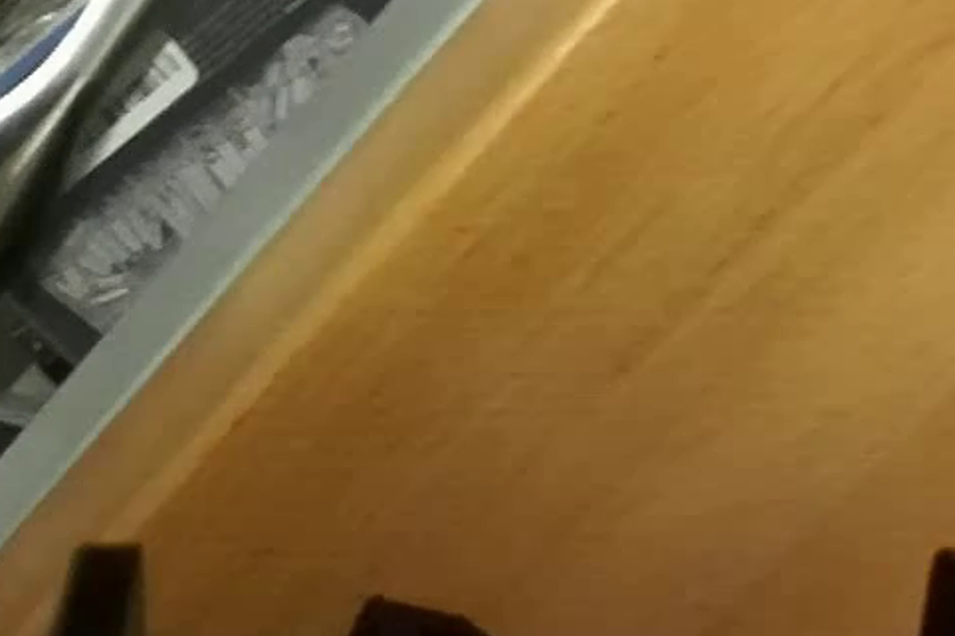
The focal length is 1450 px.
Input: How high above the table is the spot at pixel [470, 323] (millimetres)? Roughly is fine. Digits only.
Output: 0
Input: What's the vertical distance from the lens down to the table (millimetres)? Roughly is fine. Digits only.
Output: 224
